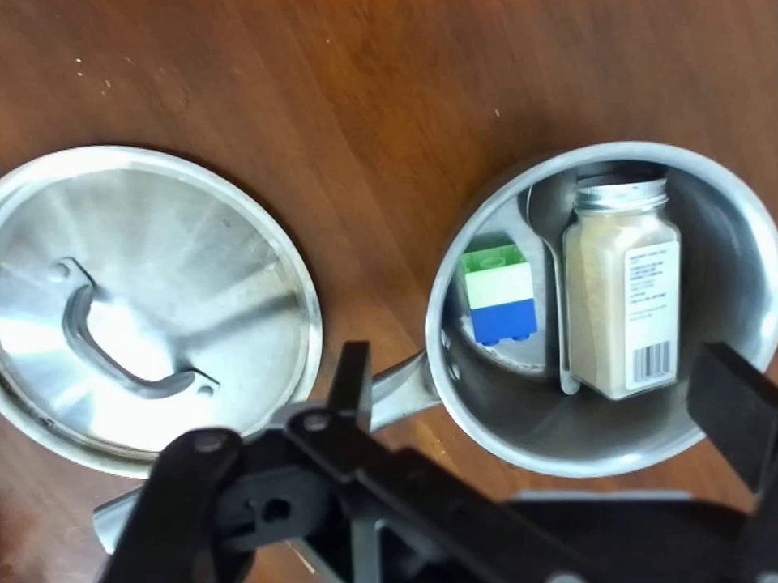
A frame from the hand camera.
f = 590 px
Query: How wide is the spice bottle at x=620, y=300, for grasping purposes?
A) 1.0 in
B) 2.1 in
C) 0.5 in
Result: B
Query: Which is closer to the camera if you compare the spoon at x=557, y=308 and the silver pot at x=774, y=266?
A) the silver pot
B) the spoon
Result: A
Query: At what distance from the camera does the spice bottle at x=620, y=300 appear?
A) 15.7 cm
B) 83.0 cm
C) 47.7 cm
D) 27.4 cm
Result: D
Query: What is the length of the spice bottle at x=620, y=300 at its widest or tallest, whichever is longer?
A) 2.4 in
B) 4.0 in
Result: B
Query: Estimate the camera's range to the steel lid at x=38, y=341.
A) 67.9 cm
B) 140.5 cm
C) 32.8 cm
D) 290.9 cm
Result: C
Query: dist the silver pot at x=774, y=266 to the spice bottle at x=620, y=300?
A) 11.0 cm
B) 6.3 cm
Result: B
